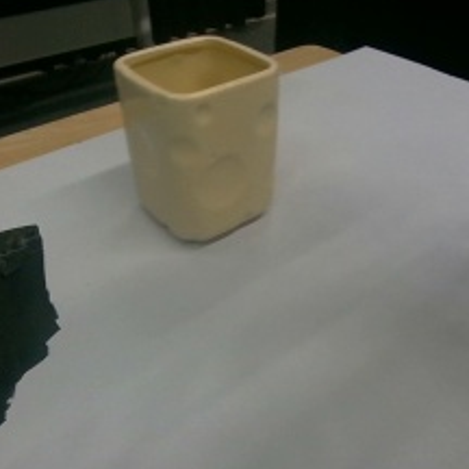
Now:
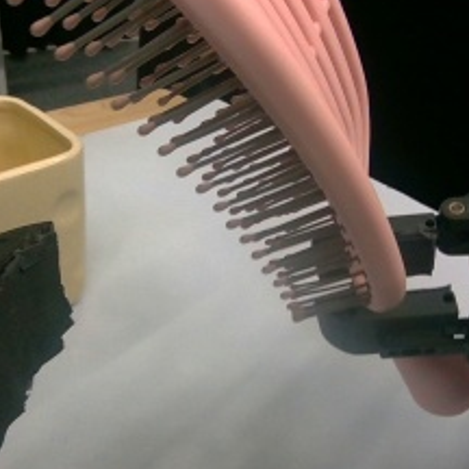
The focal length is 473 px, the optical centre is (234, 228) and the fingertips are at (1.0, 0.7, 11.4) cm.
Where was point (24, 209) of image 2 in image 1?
[237, 116]
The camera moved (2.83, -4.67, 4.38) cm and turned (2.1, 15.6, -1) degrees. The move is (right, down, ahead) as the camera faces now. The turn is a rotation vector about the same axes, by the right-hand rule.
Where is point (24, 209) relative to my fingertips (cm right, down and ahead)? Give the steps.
Same point in image 1: (237, 116)
Lens distortion: small
Without the rotation = (237, 116) rotated by (-2.1, -15.6, 1) degrees = (108, 130)
Shift in x = 108 - 24 = 84 px
Pixels from centre = 108 - 234 = -126 px
Depth = (focal length × move right - pixels from centre × move ahead) / shift = (473 × 2.83 - (-126) × 4.38) / 84 = (1338.59 - (-551.88)) / 84 = 1890.47 / 84 = 22.5 cm
Right of the camera = (x - centre x) × depth / focal length = (24 - 234) × 22.5 / 473 = -10.0 cm
Down from the camera = (y - centre y) × depth / focal length = (209 - 228) × 22.5 / 473 = -0.9 cm
From the fingertips = (right, down, depth) - fingertips = (-10.0, -0.9, 22.5) - (1.0, 0.7, 11.4) = (-11.0, -1.6, 11.1) cm
If I closed now, would that point be between the fingertips? no
